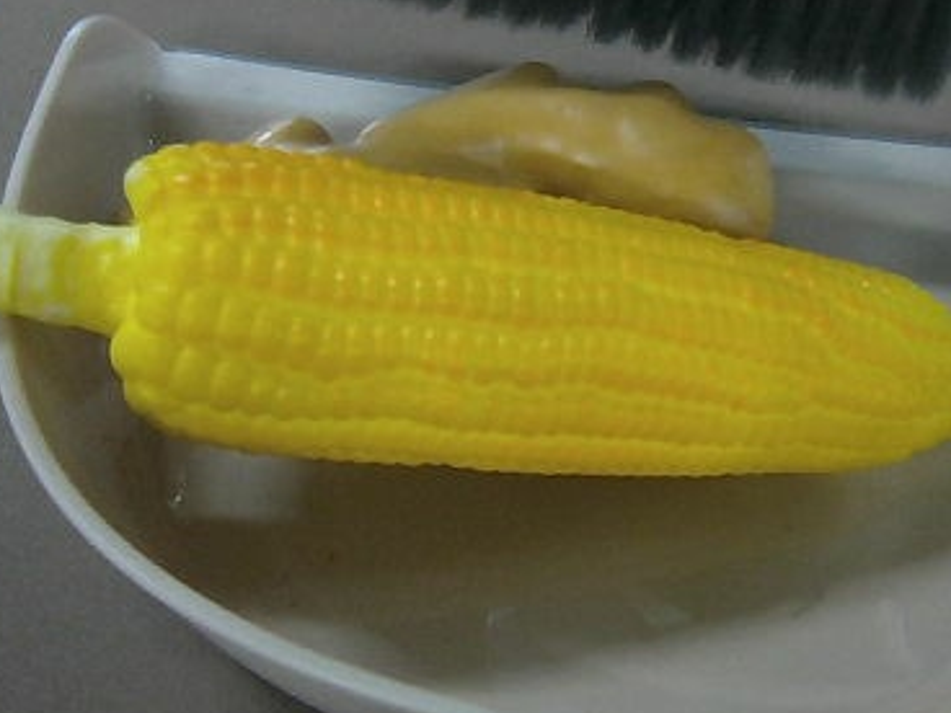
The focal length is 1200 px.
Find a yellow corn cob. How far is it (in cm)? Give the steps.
Location: (290, 306)
Edges: (457, 463), (487, 188)
Size in the image = √((487 − 457)² + (463 − 188)²) = 277 px
True size ≈ 4.5 cm
Depth = focal length × true size ÷ size in the image = 1200 × 4.5 ÷ 277 = 19.5 cm
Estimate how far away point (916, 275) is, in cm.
27.8
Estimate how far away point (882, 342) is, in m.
0.22
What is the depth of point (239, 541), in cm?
22.8
